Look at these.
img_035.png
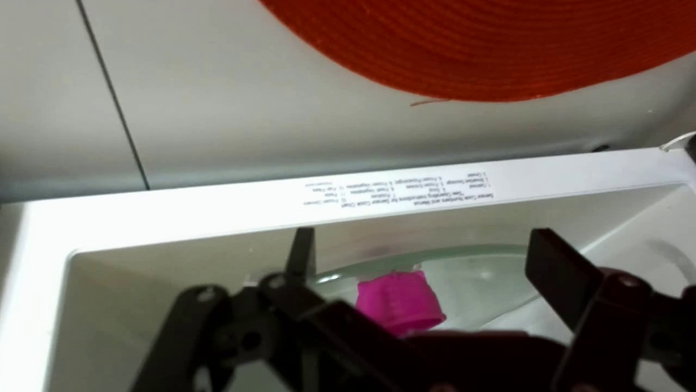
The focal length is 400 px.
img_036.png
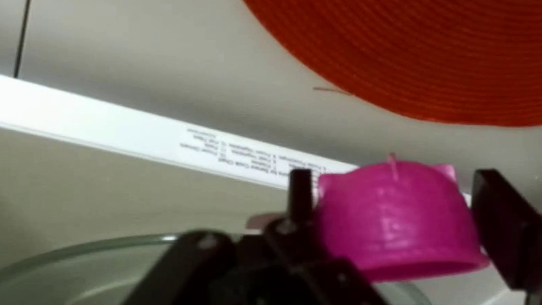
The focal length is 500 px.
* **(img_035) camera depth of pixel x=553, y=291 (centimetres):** 14.1
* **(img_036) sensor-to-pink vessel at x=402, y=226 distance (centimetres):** 14.2
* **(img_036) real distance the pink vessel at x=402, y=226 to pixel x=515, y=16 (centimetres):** 18.2
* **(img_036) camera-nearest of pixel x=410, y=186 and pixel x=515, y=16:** pixel x=410, y=186
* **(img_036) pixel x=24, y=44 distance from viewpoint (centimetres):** 28.1
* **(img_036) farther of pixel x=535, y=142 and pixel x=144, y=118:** pixel x=535, y=142
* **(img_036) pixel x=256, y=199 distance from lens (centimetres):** 29.1
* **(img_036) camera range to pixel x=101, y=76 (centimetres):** 29.7
